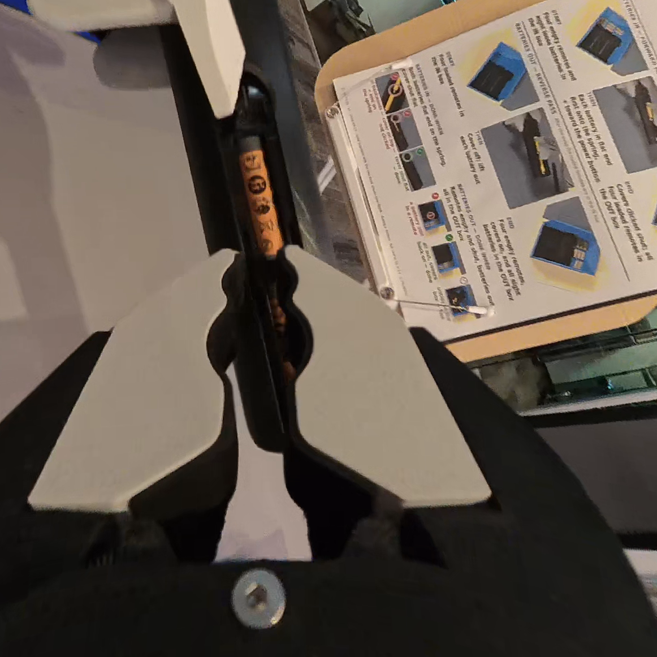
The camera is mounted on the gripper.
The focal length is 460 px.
Quick one: the spot at pixel (120, 474) nearer the lens than the spot at pixel (391, 31)?

Yes

Can you tell how far the spot at pixel (134, 400) is from the camera (meters)? Answer in a sentence.

The estimated depth of the spot at pixel (134, 400) from the camera is 0.078 m.

Hey, which is nearer the camera, the spot at pixel (340, 178) or the spot at pixel (523, 470)? Answer in a sentence.

The nearer to the camera, of the spot at pixel (340, 178) and the spot at pixel (523, 470), is the spot at pixel (523, 470).

Estimate the distance between the camera and the spot at pixel (493, 511). Answer in meters. Answer in a sentence.

The range from the camera to the spot at pixel (493, 511) is 0.070 m.

I want to know how far the spot at pixel (87, 372) is from the camera. Answer in meters. Answer in a sentence.

In camera coordinates, the spot at pixel (87, 372) has a depth of 0.081 m.

Distance between the spot at pixel (340, 178) and the spot at pixel (120, 474) please
Answer in meters. Answer in a sentence.

The straight-line distance between the spot at pixel (340, 178) and the spot at pixel (120, 474) is 0.429 m.

